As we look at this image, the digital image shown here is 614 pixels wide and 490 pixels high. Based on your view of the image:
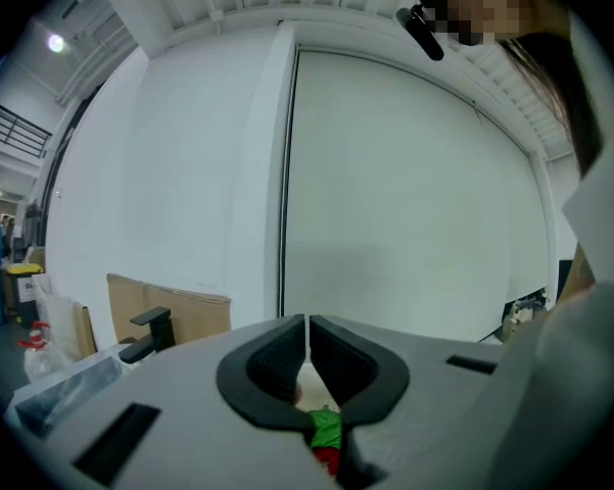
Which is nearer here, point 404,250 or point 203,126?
point 203,126

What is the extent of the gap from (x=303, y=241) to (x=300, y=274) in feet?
0.417

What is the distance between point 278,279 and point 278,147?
48.1 cm

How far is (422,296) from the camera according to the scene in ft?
1.976

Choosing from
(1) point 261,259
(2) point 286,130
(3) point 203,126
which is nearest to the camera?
(1) point 261,259

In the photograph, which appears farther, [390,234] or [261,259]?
[390,234]

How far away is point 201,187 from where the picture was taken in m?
0.398

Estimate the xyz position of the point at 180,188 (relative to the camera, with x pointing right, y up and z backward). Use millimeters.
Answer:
(-408, 181, -394)

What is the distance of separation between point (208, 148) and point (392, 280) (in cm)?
85.9

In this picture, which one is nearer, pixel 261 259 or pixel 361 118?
pixel 261 259

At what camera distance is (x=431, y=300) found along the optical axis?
1.980ft

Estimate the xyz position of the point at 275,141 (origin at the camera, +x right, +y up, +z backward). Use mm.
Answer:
(-100, 328, -424)

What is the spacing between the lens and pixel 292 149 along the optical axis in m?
0.610

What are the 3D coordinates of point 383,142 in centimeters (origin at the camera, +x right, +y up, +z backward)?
(38.5, 51.5, -63.6)

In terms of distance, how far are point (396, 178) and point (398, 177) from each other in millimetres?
15

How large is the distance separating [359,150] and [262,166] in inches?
19.42

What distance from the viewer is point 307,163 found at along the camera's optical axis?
0.610 metres

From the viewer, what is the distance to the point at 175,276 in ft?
1.240

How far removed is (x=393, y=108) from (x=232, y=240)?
1.112 metres

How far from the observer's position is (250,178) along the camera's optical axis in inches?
15.02

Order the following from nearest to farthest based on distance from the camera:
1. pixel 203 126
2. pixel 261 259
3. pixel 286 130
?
pixel 261 259, pixel 203 126, pixel 286 130

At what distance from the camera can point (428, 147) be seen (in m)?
0.651

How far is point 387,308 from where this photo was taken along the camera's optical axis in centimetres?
59.2
